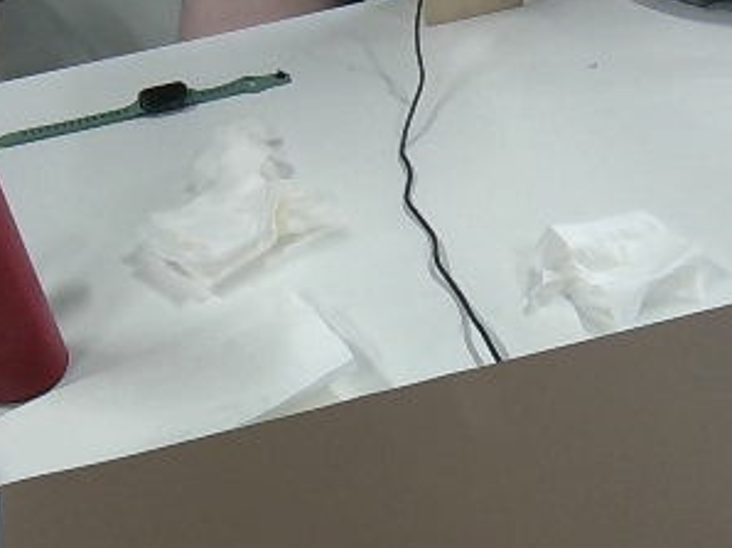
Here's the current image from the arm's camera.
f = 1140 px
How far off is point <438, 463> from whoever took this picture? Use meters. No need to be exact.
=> 0.47 m
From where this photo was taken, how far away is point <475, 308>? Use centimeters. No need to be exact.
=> 72 cm
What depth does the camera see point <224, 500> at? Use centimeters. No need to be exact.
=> 47 cm
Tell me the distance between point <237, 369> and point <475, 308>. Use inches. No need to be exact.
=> 6 in
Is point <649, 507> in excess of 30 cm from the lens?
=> yes
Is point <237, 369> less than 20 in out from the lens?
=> no
